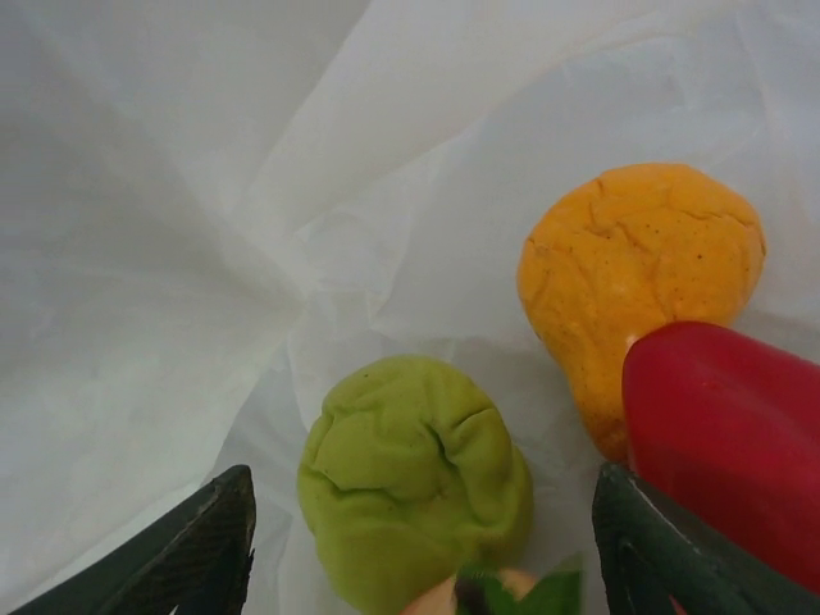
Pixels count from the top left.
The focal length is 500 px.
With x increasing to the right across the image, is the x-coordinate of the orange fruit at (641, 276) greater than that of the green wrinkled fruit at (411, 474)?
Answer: yes
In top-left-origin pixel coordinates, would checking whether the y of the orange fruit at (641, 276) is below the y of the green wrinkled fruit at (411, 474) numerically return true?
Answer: yes
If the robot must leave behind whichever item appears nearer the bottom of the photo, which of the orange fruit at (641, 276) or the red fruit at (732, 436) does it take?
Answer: the orange fruit
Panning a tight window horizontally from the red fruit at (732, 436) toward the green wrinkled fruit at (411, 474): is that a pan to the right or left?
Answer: left
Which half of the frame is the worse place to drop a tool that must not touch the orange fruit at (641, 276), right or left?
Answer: right
